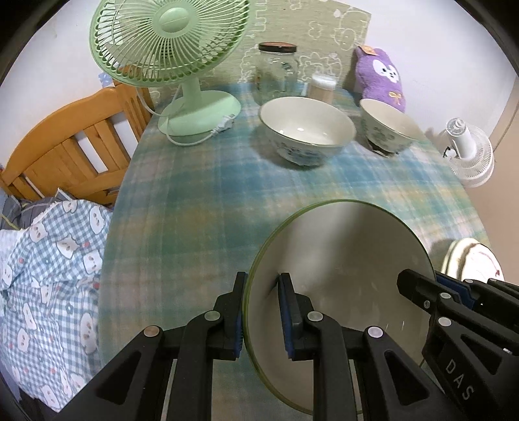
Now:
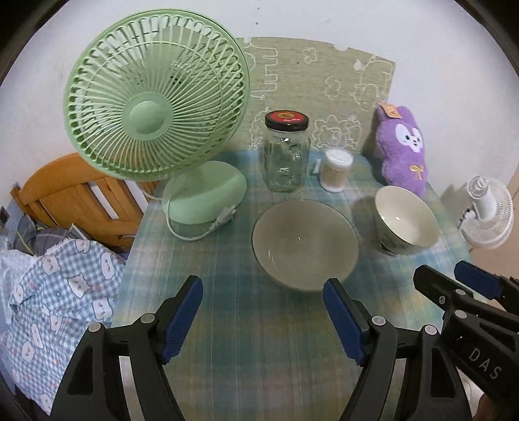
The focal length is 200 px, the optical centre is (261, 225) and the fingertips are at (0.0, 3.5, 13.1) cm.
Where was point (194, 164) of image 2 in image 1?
[207, 66]
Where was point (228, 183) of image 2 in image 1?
[225, 101]
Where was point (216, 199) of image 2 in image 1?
[214, 112]
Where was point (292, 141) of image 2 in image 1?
[283, 60]
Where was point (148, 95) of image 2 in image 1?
[176, 3]
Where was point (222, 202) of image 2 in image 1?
[220, 115]
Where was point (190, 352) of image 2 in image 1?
[200, 242]
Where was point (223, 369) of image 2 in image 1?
[238, 252]
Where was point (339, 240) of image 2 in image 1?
[336, 124]
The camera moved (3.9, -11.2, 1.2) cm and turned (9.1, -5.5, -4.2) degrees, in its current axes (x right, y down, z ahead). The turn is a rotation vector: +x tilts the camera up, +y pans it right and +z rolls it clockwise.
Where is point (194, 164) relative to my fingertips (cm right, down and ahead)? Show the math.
Match in image 1: (207, 66)
Lens distortion: too large to triangulate
Estimated depth ≈ 23.8 cm
Right of the camera ≈ -8.7 cm
Down from the camera ≈ -7.9 cm
From the fingertips = (right, down, depth) − fingertips = (-8.7, -7.9, 23.8) − (0.0, 3.5, 13.1) = (-8.7, -11.4, 10.7) cm
If I closed now, would that point be between the fingertips? no
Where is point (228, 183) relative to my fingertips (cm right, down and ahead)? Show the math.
Match in image 1: (225, 101)
Lens distortion: too large to triangulate
Estimated depth ≈ 36.1 cm
Right of the camera ≈ -6.1 cm
Down from the camera ≈ -7.9 cm
From the fingertips = (right, down, depth) − fingertips = (-6.1, -7.9, 36.1) − (0.0, 3.5, 13.1) = (-6.1, -11.4, 23.0) cm
If I closed now, would that point be between the fingertips? no
